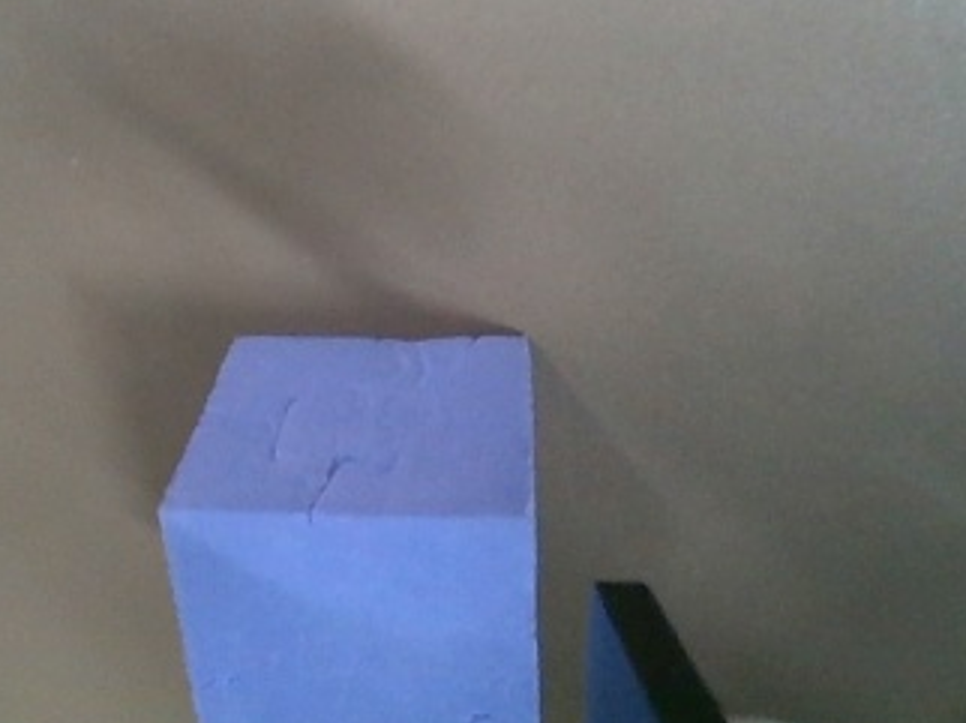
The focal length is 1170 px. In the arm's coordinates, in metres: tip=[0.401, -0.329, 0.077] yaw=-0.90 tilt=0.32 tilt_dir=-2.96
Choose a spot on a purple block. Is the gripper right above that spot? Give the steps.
Purple block: pixel (349, 523)
Spot straight below the gripper: (286, 511)
Gap right in the picture ≈ 0.010 m
Gap up in the picture ≈ 0.002 m
Picture right, in the arm's axes = (cos(yaw), sin(yaw)) = (cos(-0.90), sin(-0.90)) = (0.622, -0.783)
Picture up, in the arm's axes = (-sin(yaw), cos(yaw)) = (0.783, 0.622)
Move = gap right · picture right + gap up · picture up = 0.010 · (0.622, -0.783) + 0.002 · (0.783, 0.622) = (0.008, -0.007) m
New position = tip + move = (0.401, -0.329) + (0.008, -0.007) = (0.409, -0.336) m
Length of the move = √(0.008² + (-0.007)²) = 0.011 m
Lined up (within 0.02 m)? 0.011 < 0.02, so yes
